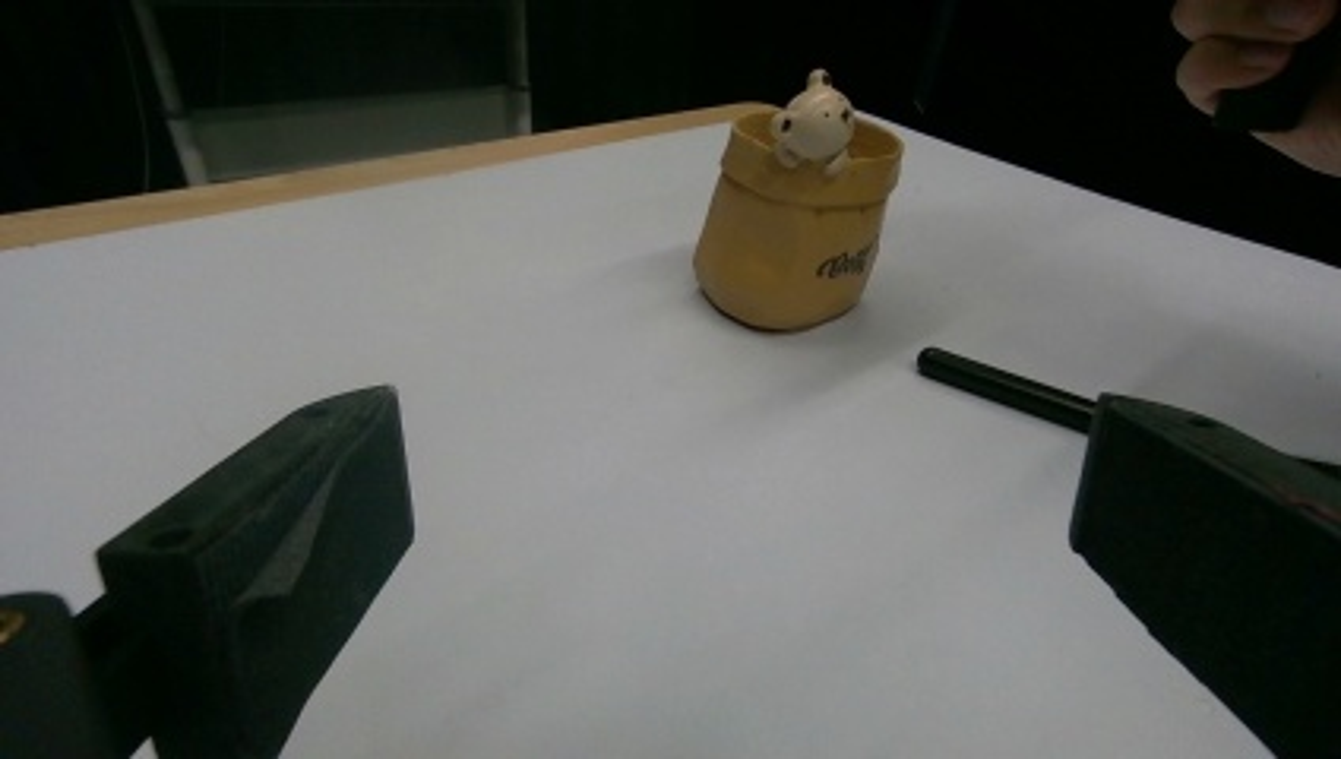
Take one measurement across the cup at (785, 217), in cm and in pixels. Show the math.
Actual size ≈ 7.4 cm
Edges: (714, 197), (878, 244)
Size in pixels = √((878 − 714)² + (244 − 197)²) = 171 px
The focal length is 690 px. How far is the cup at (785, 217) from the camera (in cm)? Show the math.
Distance = focal length × actual size ÷ size in pixels = 690 × 7.4 ÷ 171 = 29.9 cm
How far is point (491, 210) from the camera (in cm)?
38.8
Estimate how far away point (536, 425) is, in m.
0.242
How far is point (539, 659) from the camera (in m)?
0.171
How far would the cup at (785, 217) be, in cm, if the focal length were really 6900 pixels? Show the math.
Distance = focal length × actual size ÷ size in pixels = 6900 × 7.4 ÷ 171 = 298.6 cm
